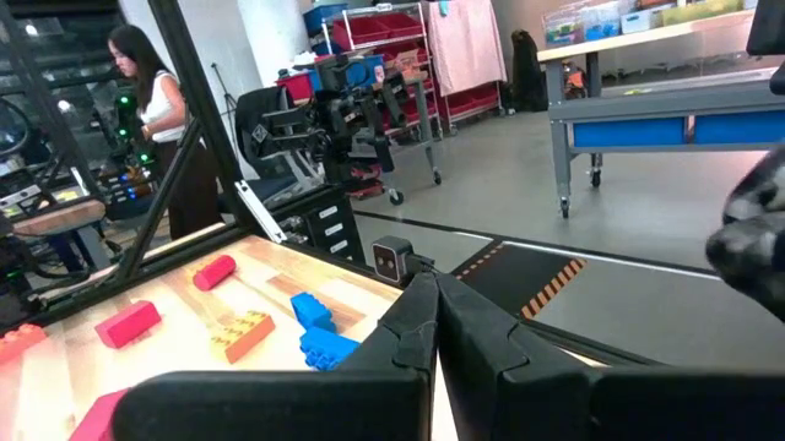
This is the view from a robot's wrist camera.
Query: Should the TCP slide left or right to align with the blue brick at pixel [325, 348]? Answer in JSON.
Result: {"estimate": "left"}
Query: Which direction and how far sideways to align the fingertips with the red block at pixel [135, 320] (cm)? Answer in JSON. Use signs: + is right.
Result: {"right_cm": -28.6}
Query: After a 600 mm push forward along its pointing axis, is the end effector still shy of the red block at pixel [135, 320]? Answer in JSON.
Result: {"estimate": false}
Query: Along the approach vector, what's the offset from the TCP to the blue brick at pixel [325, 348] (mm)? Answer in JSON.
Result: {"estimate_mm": 157}
